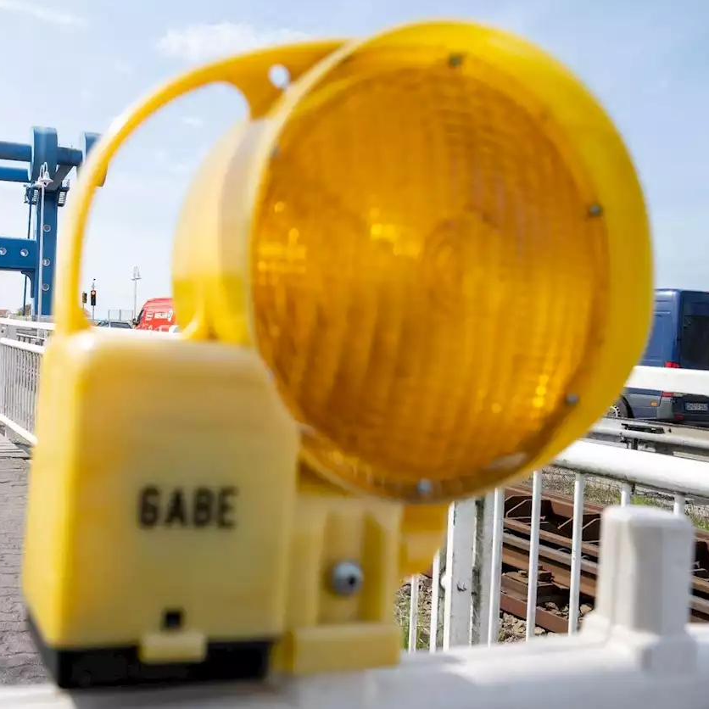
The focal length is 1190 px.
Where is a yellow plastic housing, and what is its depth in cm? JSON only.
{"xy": [327, 355], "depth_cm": 47.5}
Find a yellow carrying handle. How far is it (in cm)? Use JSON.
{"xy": [136, 115], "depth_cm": 47.3}
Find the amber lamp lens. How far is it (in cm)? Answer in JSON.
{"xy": [427, 276], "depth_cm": 47.6}
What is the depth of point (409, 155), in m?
0.48
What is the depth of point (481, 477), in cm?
48.8
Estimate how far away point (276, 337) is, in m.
0.47
